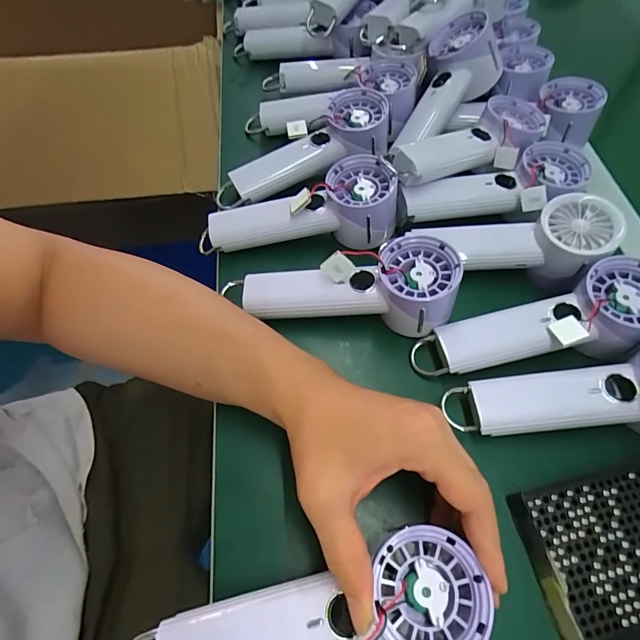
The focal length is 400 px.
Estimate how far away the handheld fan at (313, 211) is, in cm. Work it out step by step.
Opposite edges: (208, 215), (396, 209)
Physical size ≈ 17.4 cm
Size in the image = √((396 − 208)² + (215 − 209)²) = 188 px
Distance = focal length × physical size / size in the image = 400 × 17.4 / 188 = 37.0 cm
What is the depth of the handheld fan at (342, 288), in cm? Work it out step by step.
Opposite edges: (223, 288), (451, 315)
Physical size ≈ 19.0 cm
Size in the image = √((451 − 223)² + (315 − 288)²) = 230 px
Distance = focal length × physical size / size in the image = 400 × 19.0 / 230 = 33.0 cm
